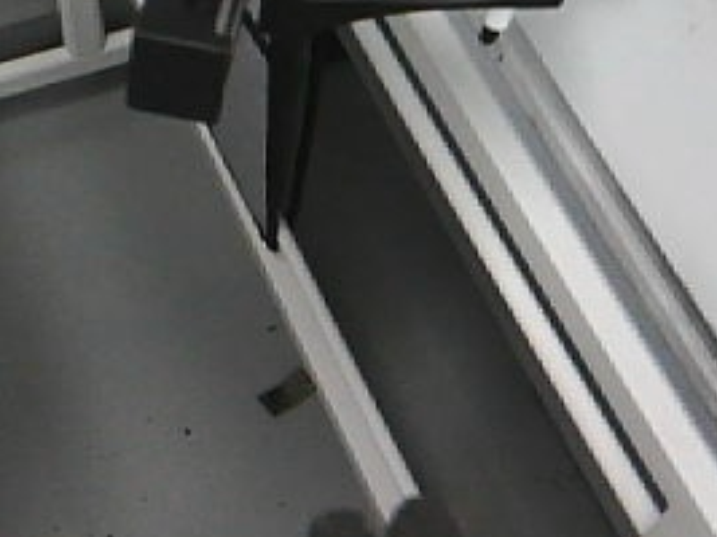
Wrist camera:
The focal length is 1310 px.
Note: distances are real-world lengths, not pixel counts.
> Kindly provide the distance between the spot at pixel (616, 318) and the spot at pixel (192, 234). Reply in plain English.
The straight-line distance between the spot at pixel (616, 318) and the spot at pixel (192, 234) is 3 feet.
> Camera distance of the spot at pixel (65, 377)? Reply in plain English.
Looking through the camera, the spot at pixel (65, 377) is about 4 feet away.
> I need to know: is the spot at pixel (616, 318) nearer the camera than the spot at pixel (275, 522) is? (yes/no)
Yes.
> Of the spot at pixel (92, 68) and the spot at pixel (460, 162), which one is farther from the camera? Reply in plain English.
Depth comparison of the spot at pixel (460, 162) and the spot at pixel (92, 68): the farther is the spot at pixel (92, 68).
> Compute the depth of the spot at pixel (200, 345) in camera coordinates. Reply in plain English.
The estimated depth of the spot at pixel (200, 345) from the camera is 4 feet.
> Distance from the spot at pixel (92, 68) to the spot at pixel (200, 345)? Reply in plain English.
Measured in 3D, the distance from the spot at pixel (200, 345) to the spot at pixel (92, 68) is 1 foot.
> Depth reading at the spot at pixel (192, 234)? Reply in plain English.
The camera sees the spot at pixel (192, 234) at a depth of 4 feet.
